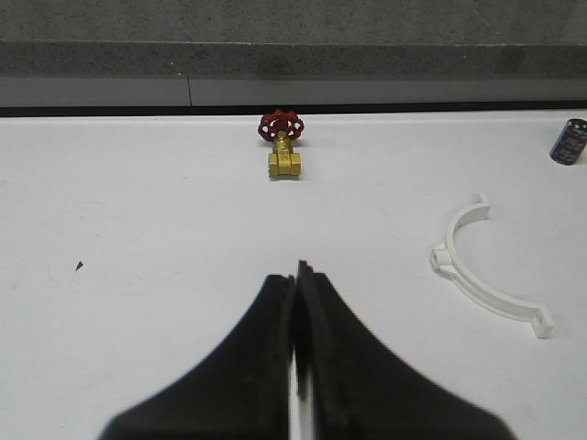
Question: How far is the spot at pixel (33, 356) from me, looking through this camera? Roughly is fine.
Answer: approximately 13 inches

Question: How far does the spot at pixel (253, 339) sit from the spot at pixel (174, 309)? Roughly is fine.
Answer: approximately 12 inches

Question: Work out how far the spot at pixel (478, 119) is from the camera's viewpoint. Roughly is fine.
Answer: approximately 23 inches

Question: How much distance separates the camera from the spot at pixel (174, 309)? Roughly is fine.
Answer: approximately 14 inches

